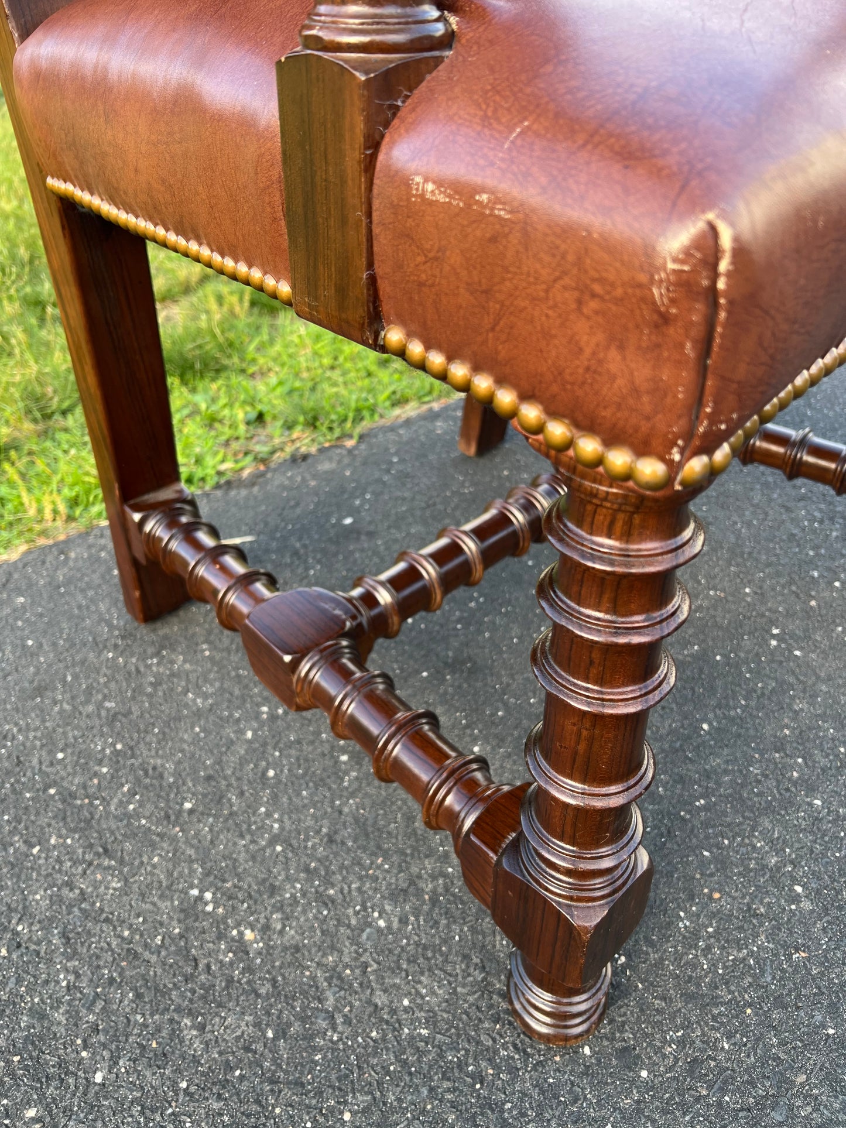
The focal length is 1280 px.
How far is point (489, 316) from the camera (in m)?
0.590
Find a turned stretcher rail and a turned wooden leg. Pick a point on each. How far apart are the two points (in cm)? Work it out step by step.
Turned stretcher rail: at (344, 636), depth ≈ 93.3 cm
Turned wooden leg: at (591, 748), depth ≈ 69.8 cm
Difference in the image plane ≈ 15.6 cm
Depth difference = 93.3 - 69.8 = 23.5 cm
Total distance = √(difference in the image plane² + depth difference²) = √(15.6² + 23.5²) = 28.2 cm
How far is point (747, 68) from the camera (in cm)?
56.3
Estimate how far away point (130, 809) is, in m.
0.969
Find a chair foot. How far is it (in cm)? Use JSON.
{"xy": [555, 1003], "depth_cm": 79.6}
